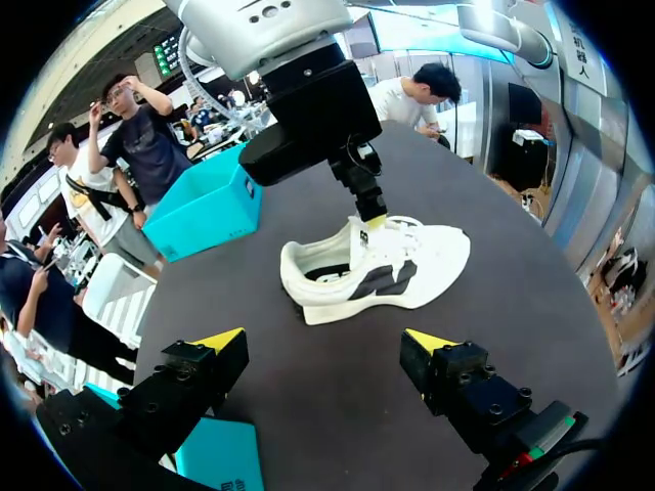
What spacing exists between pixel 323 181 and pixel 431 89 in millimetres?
801

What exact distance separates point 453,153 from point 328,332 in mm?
662

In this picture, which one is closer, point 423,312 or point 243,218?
point 423,312

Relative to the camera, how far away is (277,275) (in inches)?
15.52

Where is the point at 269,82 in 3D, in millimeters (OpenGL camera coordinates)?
(-36, 107, -104)

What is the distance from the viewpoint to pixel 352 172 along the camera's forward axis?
0.499 ft

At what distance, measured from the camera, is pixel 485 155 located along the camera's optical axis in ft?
4.649

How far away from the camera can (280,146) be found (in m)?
0.137

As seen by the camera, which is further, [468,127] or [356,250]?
[468,127]

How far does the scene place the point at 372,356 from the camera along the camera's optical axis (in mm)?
260

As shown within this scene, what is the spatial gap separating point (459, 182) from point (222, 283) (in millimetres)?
612

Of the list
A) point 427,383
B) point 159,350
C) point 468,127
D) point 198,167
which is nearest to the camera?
point 427,383

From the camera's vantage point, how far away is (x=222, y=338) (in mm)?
88

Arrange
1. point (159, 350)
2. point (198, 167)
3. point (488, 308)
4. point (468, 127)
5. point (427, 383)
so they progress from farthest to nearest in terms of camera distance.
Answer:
point (468, 127), point (198, 167), point (159, 350), point (488, 308), point (427, 383)

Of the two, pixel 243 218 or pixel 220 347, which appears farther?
pixel 243 218

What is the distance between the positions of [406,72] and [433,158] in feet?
13.775

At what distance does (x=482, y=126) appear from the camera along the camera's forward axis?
128.0 centimetres

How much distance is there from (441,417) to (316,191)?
0.554 m

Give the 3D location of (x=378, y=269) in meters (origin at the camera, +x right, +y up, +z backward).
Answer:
(0.063, -0.023, -0.253)

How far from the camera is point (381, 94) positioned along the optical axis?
0.919 m

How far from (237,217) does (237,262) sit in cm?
10.3

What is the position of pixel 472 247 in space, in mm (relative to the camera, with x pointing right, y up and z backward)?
(269, 6, -332)

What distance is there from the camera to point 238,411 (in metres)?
0.230
